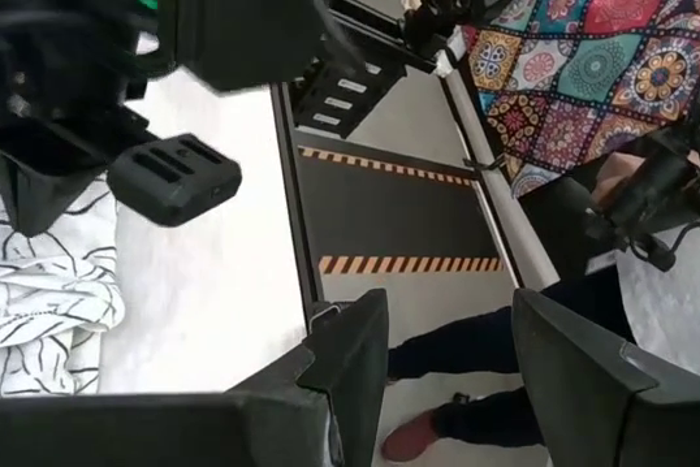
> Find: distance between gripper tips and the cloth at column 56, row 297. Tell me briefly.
Measured from the fingertips, the cloth at column 56, row 297 is 25.2 centimetres away.
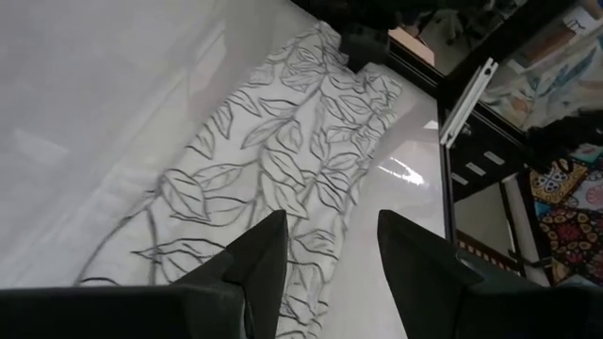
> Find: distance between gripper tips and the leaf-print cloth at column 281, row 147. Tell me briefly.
Measured from the fingertips, the leaf-print cloth at column 281, row 147 is 19.6 centimetres away.
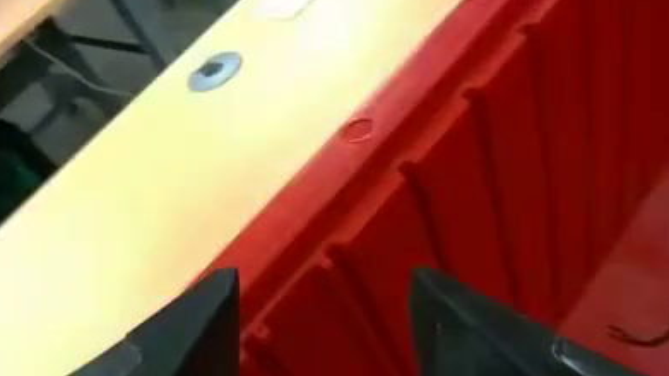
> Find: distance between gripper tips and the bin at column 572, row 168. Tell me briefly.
Measured from the fingertips, the bin at column 572, row 168 is 15.1 centimetres away.
